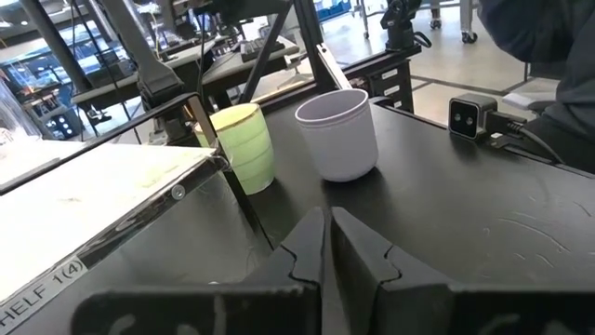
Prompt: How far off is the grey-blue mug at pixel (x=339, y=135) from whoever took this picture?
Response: Around 32.4 centimeters.

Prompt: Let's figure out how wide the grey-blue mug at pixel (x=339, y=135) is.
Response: Around 7.9 centimeters, I'd say.

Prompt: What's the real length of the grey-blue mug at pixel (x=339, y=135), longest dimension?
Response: I make the grey-blue mug at pixel (x=339, y=135) about 11.4 centimeters.

